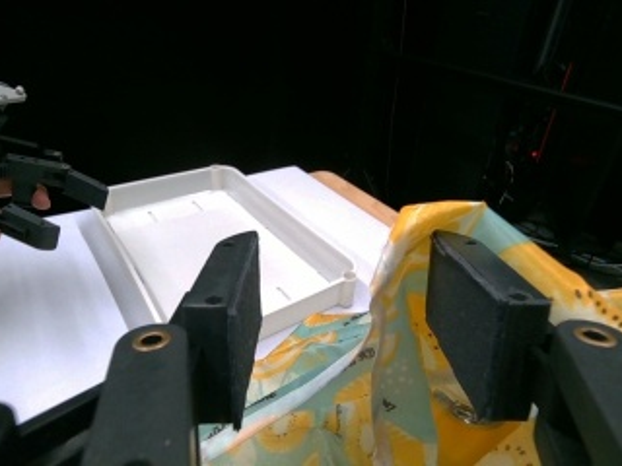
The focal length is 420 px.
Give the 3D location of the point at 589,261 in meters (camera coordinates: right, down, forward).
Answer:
(1.158, 0.117, 1.749)

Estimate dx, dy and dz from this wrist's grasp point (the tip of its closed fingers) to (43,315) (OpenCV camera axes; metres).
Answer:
(-0.268, 0.074, 0.294)

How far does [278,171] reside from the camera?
724 mm

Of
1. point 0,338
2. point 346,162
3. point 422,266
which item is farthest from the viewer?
point 346,162

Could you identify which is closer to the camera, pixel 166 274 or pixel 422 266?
pixel 422 266

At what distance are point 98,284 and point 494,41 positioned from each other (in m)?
1.380

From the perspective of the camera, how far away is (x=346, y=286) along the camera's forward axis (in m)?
0.429

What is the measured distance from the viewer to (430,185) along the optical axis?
1.658 m

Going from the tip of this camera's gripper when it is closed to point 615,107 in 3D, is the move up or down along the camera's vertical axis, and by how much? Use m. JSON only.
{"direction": "up", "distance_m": 0.285}

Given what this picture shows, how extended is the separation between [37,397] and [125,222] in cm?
26.4

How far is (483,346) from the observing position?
0.077 meters

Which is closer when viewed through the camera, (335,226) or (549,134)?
(335,226)

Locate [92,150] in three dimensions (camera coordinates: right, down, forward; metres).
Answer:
(-0.581, -0.220, 1.115)

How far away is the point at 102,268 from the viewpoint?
47.3cm

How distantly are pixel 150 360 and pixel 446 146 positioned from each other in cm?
162.3

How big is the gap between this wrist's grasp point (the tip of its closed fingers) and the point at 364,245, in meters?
0.439

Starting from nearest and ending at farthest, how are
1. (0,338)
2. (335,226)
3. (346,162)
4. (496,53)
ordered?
(0,338) → (335,226) → (496,53) → (346,162)

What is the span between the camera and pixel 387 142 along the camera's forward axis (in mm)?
1603

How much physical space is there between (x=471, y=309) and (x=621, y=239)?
2.214 m

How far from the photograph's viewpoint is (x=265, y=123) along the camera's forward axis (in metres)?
1.404

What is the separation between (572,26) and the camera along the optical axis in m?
1.650

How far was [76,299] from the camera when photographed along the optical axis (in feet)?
1.406

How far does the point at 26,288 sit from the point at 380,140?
135.3 centimetres

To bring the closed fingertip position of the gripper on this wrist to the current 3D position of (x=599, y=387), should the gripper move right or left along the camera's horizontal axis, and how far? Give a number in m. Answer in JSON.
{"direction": "right", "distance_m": 0.030}

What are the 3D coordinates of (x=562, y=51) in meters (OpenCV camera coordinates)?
(1.018, -0.736, 1.701)

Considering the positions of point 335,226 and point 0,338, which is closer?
point 0,338

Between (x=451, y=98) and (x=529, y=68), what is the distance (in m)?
0.575
